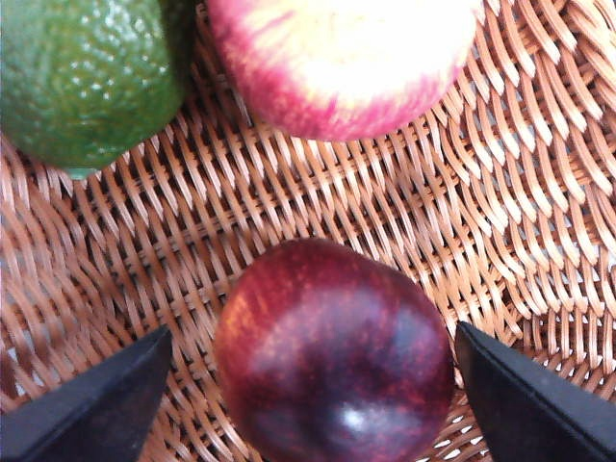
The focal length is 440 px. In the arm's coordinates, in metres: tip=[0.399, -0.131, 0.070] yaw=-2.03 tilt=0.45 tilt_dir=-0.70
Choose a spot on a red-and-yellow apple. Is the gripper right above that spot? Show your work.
Red-and-yellow apple: pixel (346, 63)
Going straight down, the gripper lands at: (318, 336)
Error right in the image ≈ 0.003 m
Error up in the image ≈ 0.064 m
Image right, in the arm's axes = (cos(yaw), sin(yaw)) = (cos(-2.03), sin(-2.03)) = (-0.443, -0.896)
Image up, in the arm's axes = (-sin(yaw), cos(yaw)) = (0.896, -0.443)
Move = error right · image right + error up · image up = 0.003 · (-0.443, -0.896) + 0.064 · (0.896, -0.443) = (0.056, -0.031) m
Goal = tip + move = (0.399, -0.131) + (0.056, -0.031) = (0.455, -0.162) m
Distance to move = √(0.056² + (-0.031)²) = 0.064 m
Lined up (within 0.02 m)? 0.064 ≥ 0.02, so no
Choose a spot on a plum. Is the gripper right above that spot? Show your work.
Plum: pixel (332, 355)
Going straight down, the gripper lands at: (318, 336)
Error right in the image ≈ 0.000 m
Error up in the image ≈ 0.000 m
Image right, in the arm's axes = (cos(yaw), sin(yaw)) = (cos(-2.03), sin(-2.03)) = (-0.443, -0.896)
Image up, in the arm's axes = (-sin(yaw), cos(yaw)) = (0.896, -0.443)
Move = error right · image right + error up · image up = 0.000 · (-0.443, -0.896) + 0.000 · (0.896, -0.443) = (0.000, 0.000) m
Goal = tip + move = (0.399, -0.131) + (0.000, 0.000) = (0.399, -0.131) m
Distance to move = √(0.000² + 0.000²) = 0.000 m
Lined up (within 0.02 m)? 0.000 < 0.02, so yes
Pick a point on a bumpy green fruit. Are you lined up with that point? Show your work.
Bumpy green fruit: pixel (87, 83)
Going straight down, the gripper lands at: (318, 336)
Error right in the image ≈ -0.057 m
Error up in the image ≈ 0.065 m
Image right, in the arm's axes = (cos(yaw), sin(yaw)) = (cos(-2.03), sin(-2.03)) = (-0.443, -0.896)
Image up, in the arm's axes = (-sin(yaw), cos(yaw)) = (0.896, -0.443)
Move = error right · image right + error up · image up = -0.057 · (-0.443, -0.896) + 0.065 · (0.896, -0.443) = (0.083, 0.022) m
Goal = tip + move = (0.399, -0.131) + (0.083, 0.022) = (0.482, -0.109) m
Distance to move = √(0.083² + 0.022²) = 0.086 m
Lined up (within 0.02 m)? 0.086 ≥ 0.02, so no
